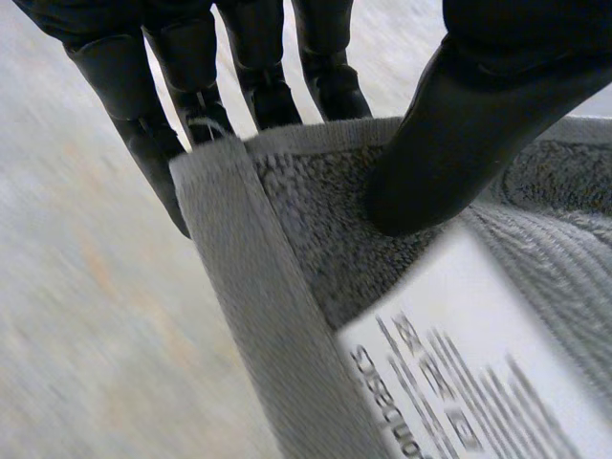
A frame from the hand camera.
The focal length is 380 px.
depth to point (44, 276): 49.1 cm.
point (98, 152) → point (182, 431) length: 41.8 cm.
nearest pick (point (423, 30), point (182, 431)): Point (182, 431).
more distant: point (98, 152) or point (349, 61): Point (349, 61).
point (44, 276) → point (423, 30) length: 85.0 cm.
